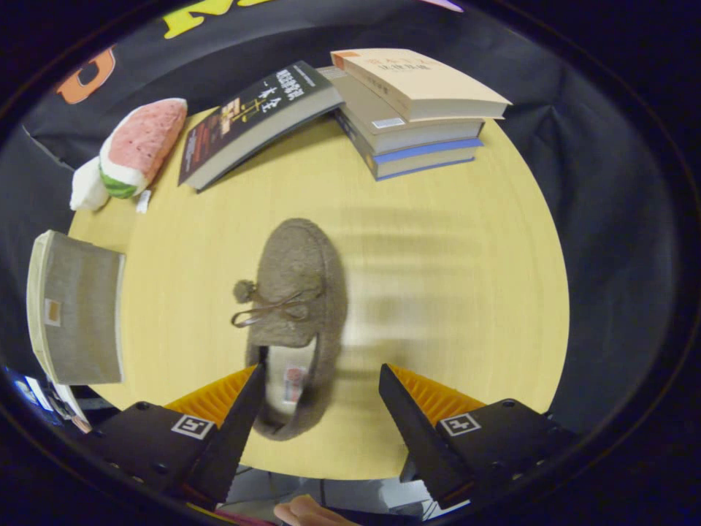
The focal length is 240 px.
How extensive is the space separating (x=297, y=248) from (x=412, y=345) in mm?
155

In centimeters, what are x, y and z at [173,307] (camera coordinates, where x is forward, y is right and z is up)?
(24.9, -24.0, -7.0)

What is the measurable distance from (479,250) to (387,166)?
0.501 ft

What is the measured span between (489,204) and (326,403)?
0.332 metres

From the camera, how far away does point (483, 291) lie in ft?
0.744

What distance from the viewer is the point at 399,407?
0.101 meters

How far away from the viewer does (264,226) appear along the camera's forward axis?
271 mm

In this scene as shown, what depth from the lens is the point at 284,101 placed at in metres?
0.210

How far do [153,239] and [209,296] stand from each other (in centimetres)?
17.4

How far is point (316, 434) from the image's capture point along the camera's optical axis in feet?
0.644

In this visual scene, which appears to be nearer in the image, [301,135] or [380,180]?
[380,180]

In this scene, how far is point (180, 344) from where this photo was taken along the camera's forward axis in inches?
9.26

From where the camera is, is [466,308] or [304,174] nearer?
[466,308]

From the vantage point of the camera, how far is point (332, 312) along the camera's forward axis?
194 mm

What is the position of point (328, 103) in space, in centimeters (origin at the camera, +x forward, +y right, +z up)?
(22.2, -2.1, 22.4)

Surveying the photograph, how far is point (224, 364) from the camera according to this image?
8.93 inches

